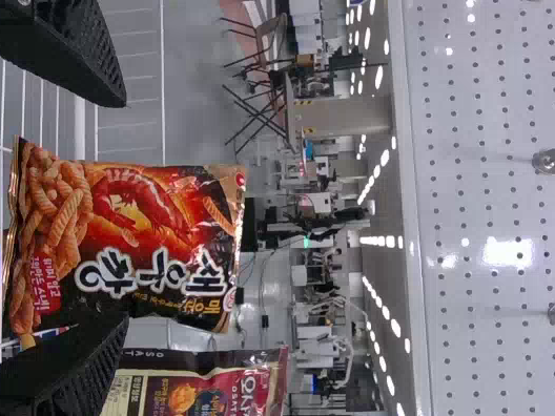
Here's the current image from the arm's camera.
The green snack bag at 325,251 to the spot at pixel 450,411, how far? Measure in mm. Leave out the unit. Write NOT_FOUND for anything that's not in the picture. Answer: NOT_FOUND
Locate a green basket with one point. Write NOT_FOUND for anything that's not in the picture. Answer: NOT_FOUND
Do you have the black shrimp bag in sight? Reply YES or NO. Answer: YES
